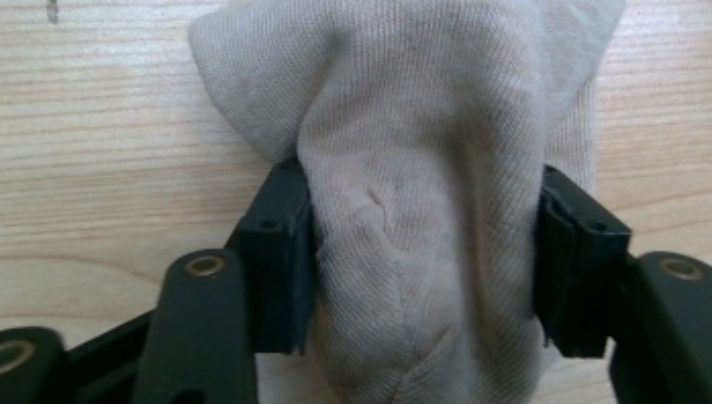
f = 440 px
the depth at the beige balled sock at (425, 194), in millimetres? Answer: 86 millimetres.
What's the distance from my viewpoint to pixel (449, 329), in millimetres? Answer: 86 millimetres.
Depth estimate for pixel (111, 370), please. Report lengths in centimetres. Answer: 6.5 centimetres.
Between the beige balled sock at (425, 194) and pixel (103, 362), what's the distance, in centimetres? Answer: 6.0 centimetres.
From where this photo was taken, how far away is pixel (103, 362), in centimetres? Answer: 6.6 centimetres.
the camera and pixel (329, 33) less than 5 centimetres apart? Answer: No.
